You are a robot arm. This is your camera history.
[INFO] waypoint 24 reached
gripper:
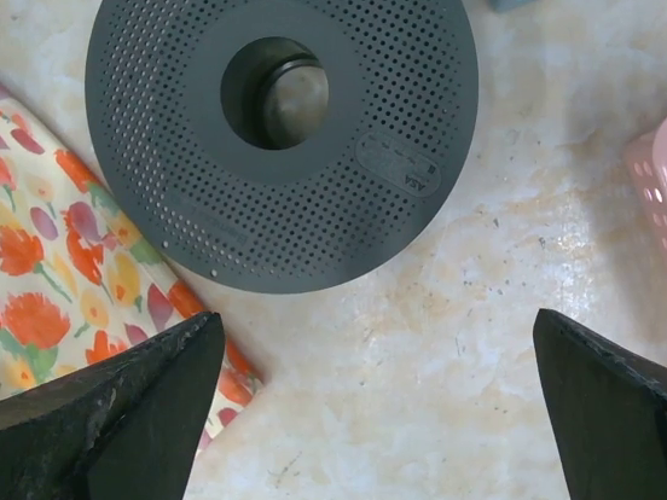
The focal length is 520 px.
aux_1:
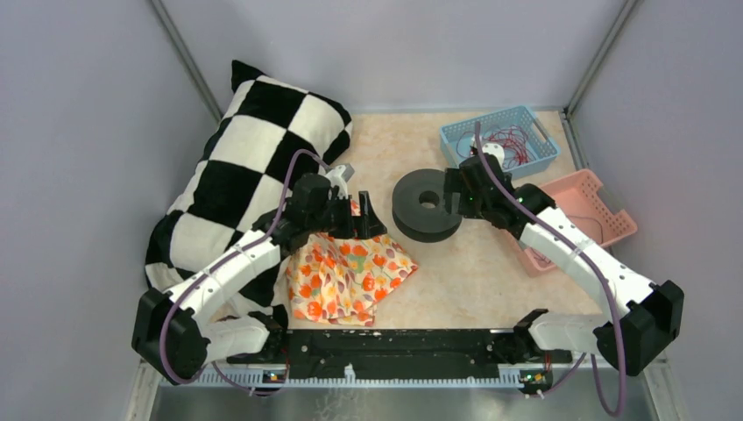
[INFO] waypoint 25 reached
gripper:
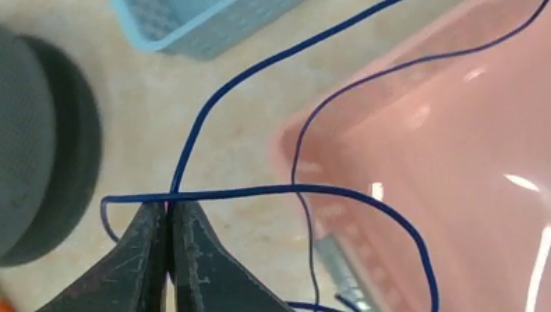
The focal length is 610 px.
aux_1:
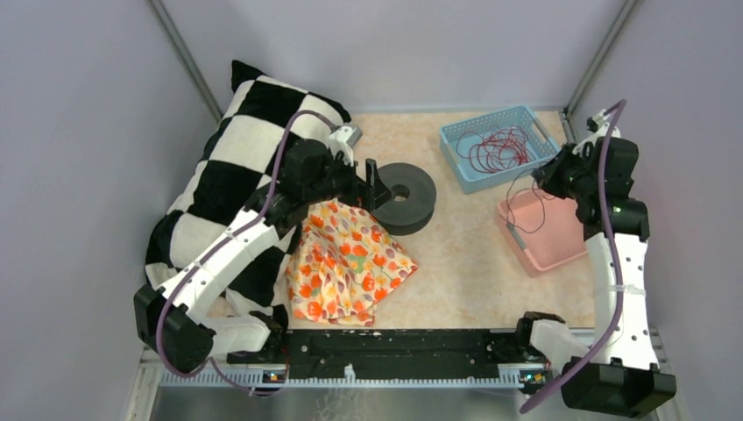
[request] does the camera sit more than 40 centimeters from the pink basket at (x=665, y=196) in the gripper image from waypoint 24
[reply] No
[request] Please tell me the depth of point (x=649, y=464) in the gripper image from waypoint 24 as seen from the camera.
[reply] Roughly 7.9 centimeters.
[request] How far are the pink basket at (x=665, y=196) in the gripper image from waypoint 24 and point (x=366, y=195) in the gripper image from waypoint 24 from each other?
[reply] I get 13.5 centimeters.
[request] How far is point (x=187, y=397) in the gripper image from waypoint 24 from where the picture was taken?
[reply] Close to 12.5 centimeters.
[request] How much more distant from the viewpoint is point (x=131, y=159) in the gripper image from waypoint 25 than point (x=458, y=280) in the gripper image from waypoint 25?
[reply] That's about 6.7 centimeters.
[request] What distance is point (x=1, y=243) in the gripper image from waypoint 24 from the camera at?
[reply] It's about 36.9 centimeters away.
